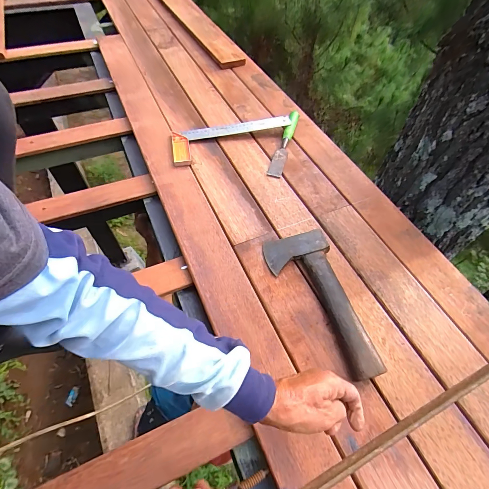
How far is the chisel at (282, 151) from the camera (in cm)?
72.3
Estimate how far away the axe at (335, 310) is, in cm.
48.7
